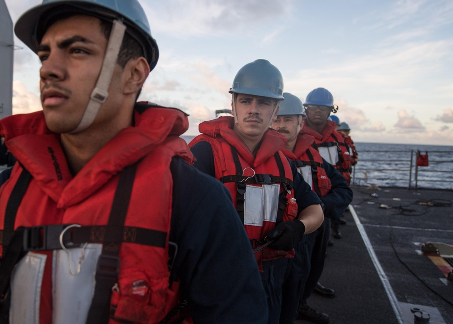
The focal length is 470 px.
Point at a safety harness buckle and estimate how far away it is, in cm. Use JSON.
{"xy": [44, 237], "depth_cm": 114.4}
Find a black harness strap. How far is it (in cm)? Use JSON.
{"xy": [88, 236], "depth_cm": 114.4}
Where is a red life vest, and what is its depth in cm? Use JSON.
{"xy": [251, 178], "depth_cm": 187.2}
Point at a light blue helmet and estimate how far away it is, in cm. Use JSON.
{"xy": [259, 80], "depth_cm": 216.0}
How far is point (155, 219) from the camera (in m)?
1.163
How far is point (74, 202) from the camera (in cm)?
117.2
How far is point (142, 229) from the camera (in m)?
1.151
